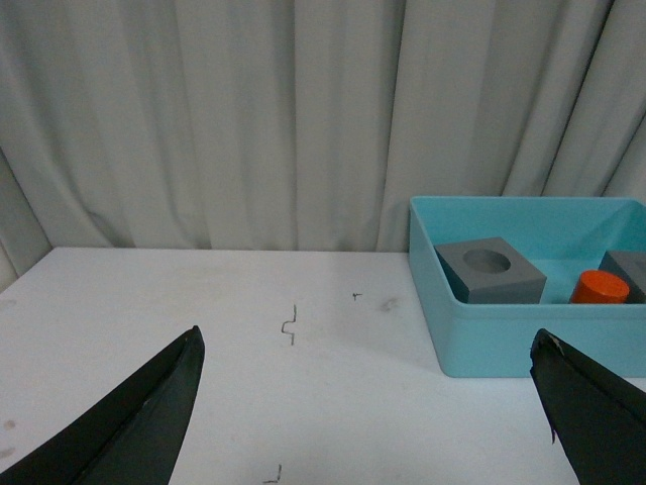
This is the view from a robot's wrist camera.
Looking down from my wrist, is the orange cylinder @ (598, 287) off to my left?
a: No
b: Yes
a
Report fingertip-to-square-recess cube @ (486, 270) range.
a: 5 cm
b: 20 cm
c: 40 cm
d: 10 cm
c
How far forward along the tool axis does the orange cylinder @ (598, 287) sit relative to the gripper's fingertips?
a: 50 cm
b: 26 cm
b
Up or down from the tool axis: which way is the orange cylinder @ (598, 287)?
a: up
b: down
b
